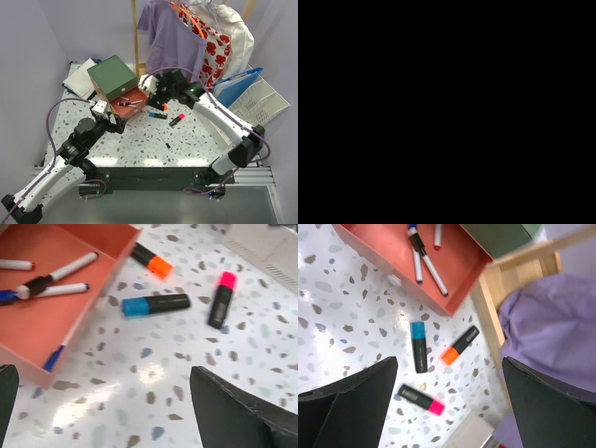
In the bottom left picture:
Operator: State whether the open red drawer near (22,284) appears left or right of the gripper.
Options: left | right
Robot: left
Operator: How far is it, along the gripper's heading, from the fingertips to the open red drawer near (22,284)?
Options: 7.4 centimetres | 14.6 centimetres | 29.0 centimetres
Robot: 14.6 centimetres
